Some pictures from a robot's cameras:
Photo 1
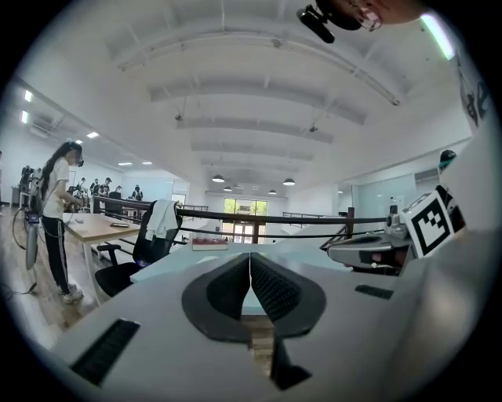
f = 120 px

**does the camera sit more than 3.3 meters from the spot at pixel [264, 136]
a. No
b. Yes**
b. Yes

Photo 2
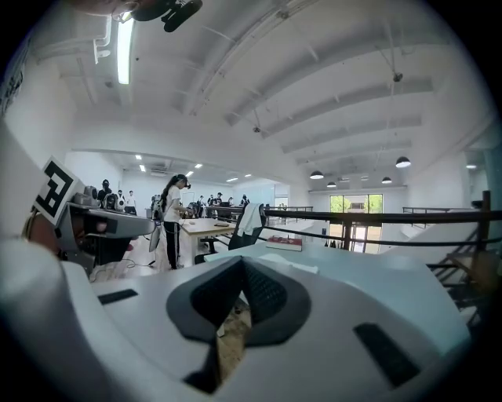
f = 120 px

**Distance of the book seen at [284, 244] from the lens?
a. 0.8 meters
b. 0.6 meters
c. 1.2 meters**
a. 0.8 meters

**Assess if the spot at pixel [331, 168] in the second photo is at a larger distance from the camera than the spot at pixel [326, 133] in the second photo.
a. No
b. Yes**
b. Yes

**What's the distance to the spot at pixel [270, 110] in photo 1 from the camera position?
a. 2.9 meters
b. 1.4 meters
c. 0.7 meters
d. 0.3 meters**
a. 2.9 meters

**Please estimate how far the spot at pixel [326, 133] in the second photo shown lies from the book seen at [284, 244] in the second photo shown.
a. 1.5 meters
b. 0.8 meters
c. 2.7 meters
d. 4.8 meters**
d. 4.8 meters

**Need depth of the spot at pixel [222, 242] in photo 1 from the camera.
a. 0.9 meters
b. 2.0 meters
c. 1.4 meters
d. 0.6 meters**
a. 0.9 meters

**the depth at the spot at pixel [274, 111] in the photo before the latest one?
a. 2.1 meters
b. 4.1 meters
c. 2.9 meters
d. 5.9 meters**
c. 2.9 meters

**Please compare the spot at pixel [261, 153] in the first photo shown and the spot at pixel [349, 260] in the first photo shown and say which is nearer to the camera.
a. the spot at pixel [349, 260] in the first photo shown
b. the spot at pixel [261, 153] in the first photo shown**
a. the spot at pixel [349, 260] in the first photo shown

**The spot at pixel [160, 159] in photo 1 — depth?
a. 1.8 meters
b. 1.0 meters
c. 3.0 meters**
c. 3.0 meters

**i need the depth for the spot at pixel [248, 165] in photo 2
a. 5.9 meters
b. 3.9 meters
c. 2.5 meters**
b. 3.9 meters

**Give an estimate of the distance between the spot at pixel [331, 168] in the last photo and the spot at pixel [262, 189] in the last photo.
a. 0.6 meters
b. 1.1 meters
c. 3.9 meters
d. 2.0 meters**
c. 3.9 meters

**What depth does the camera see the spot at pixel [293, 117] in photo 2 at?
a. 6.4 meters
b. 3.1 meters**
b. 3.1 meters

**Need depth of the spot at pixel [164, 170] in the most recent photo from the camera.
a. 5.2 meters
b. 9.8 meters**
a. 5.2 meters

